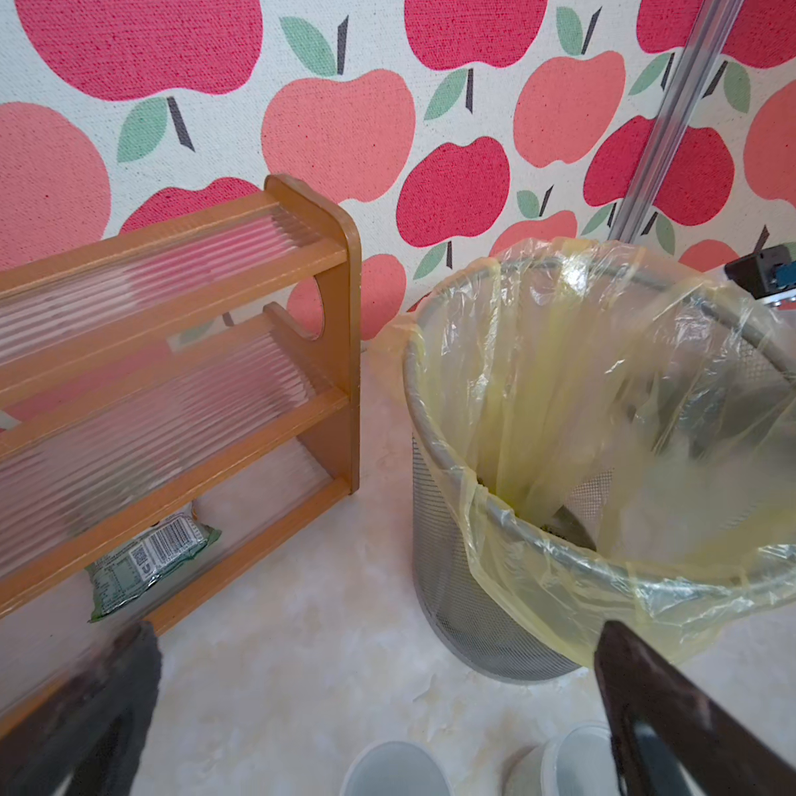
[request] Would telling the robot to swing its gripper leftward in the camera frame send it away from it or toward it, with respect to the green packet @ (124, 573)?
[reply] toward it
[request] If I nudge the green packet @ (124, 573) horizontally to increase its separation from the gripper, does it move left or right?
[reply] left
